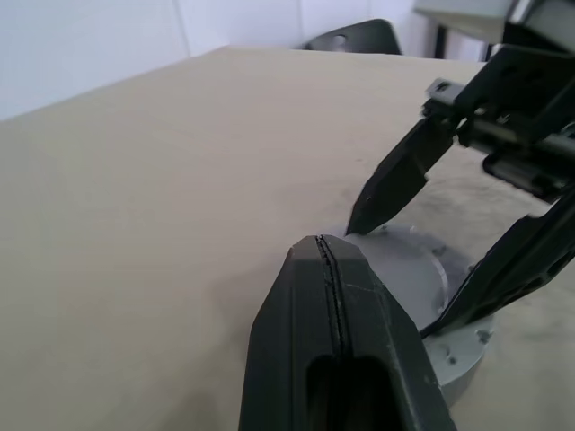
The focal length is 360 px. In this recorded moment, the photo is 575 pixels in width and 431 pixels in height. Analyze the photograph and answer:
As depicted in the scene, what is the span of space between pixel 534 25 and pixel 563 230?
2.54 inches

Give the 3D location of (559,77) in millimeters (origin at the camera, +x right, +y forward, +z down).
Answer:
(95, 120, -48)

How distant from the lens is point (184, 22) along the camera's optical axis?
0.68 metres

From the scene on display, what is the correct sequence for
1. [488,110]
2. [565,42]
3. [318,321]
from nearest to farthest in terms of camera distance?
[318,321]
[565,42]
[488,110]

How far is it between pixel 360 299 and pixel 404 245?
0.11 meters

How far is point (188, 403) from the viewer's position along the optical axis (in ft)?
0.49

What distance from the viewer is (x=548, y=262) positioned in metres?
0.12

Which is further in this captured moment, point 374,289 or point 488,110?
point 488,110

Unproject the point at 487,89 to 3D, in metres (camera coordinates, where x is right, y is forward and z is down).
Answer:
(0.083, 0.144, -0.053)

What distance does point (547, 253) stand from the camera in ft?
0.38

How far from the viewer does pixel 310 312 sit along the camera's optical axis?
0.06 metres

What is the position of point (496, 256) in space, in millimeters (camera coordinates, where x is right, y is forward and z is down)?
(75, 125, 14)

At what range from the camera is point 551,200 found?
140 mm

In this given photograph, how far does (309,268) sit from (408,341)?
24 mm

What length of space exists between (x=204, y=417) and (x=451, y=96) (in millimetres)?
181

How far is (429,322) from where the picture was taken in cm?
13.9

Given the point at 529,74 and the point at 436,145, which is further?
the point at 436,145

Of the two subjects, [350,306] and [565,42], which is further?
[565,42]

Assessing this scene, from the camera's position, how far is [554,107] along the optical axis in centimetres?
12.3

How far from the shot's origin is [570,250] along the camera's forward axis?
11.8 cm

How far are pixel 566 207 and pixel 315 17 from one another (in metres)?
0.89

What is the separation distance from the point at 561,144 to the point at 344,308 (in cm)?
11.7

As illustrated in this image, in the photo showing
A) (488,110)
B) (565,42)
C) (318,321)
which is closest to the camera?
(318,321)
